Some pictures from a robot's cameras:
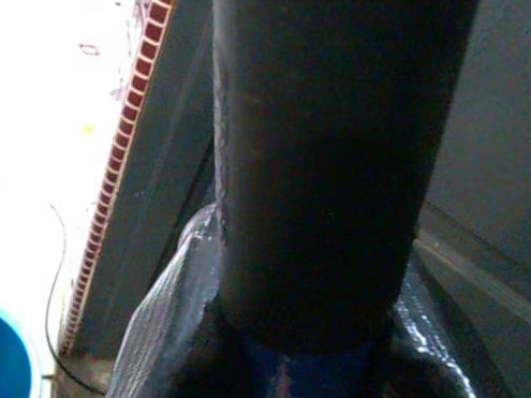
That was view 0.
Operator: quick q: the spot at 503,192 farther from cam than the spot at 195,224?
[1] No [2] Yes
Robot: 2
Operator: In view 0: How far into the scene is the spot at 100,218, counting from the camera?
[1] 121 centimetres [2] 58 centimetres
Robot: 2
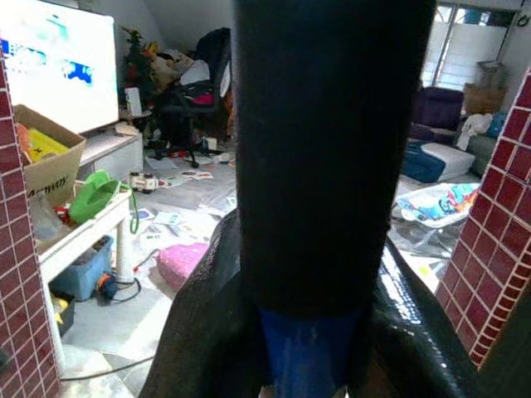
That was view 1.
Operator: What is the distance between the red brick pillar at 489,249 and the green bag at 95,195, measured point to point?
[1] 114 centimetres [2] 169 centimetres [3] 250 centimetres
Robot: 1
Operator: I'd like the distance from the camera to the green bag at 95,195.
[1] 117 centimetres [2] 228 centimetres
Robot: 1
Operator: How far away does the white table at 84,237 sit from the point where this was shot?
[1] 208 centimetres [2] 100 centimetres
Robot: 2
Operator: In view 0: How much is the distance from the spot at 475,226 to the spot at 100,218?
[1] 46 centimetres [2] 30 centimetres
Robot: 1
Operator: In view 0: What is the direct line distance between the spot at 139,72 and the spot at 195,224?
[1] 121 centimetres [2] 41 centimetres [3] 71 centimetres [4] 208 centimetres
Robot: 2
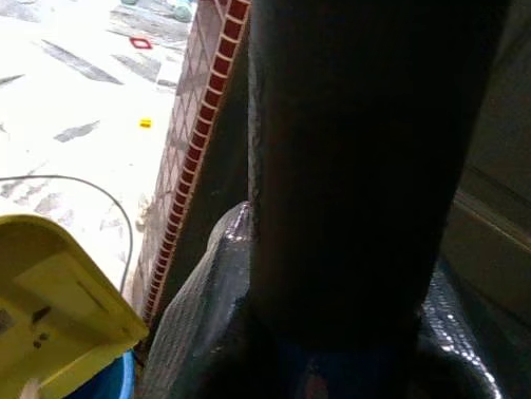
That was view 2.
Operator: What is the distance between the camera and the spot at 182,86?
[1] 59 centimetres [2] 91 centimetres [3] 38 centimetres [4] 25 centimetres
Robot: 1
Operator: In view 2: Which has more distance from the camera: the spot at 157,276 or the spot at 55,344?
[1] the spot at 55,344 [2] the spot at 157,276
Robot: 2
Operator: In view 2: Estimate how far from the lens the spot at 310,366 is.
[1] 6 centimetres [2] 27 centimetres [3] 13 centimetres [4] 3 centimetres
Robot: 1
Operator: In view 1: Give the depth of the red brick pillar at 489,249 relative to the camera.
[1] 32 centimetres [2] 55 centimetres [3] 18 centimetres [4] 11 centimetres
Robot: 2
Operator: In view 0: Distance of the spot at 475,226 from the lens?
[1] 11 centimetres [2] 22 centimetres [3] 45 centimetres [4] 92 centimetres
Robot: 3
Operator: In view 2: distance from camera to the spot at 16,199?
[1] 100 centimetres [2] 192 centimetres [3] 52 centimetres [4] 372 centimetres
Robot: 1
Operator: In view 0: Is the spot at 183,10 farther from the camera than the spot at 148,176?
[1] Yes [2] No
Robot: 2
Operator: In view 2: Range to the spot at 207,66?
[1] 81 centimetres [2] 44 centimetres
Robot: 2
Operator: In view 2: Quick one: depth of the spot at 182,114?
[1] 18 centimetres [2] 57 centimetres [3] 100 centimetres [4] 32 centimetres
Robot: 2
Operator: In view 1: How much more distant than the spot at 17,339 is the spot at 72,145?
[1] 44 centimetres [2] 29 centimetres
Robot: 1
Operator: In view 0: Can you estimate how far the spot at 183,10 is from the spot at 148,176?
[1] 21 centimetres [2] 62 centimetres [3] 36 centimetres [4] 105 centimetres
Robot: 1
